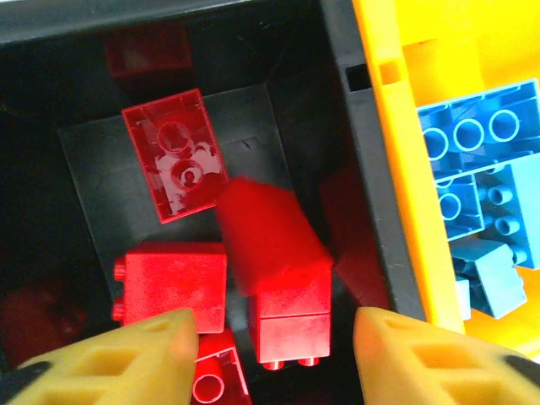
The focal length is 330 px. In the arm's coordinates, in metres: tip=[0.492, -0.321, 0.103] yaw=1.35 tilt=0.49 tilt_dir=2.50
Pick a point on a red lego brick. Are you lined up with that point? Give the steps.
Red lego brick: pixel (171, 134)
Going straight down, the gripper lands at: (253, 287)
Gap right in the picture ~ -0.033 m
Gap up in the picture ~ 0.063 m
Picture right, in the arm's axes = (cos(yaw), sin(yaw)) = (cos(1.35), sin(1.35)) = (0.219, 0.976)
Picture up, in the arm's axes = (-sin(yaw), cos(yaw)) = (-0.976, 0.219)
Move = gap right * picture right + gap up * picture up = -0.033 * (0.219, 0.976) + 0.063 * (-0.976, 0.219) = (-0.069, -0.018) m
Goal = tip + move = (0.492, -0.321) + (-0.069, -0.018) = (0.423, -0.339) m
Distance to move = sqrt((-0.069)**2 + (-0.018)**2) = 0.071 m
Lined up (within 0.02 m)? 0.071 >= 0.02, so no
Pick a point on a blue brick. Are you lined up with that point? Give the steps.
Blue brick: pixel (483, 261)
Going straight down, the gripper lands at: (253, 287)
Gap right in the picture ~ 0.108 m
Gap up in the picture ~ 0.006 m
Picture right, in the arm's axes = (cos(yaw), sin(yaw)) = (cos(1.35), sin(1.35)) = (0.219, 0.976)
Picture up, in the arm's axes = (-sin(yaw), cos(yaw)) = (-0.976, 0.219)
Move = gap right * picture right + gap up * picture up = 0.108 * (0.219, 0.976) + 0.006 * (-0.976, 0.219) = (0.018, 0.107) m
Goal = tip + move = (0.492, -0.321) + (0.018, 0.107) = (0.510, -0.214) m
Distance to move = sqrt(0.018**2 + 0.107**2) = 0.109 m
Lined up (within 0.02 m)? 0.109 >= 0.02, so no
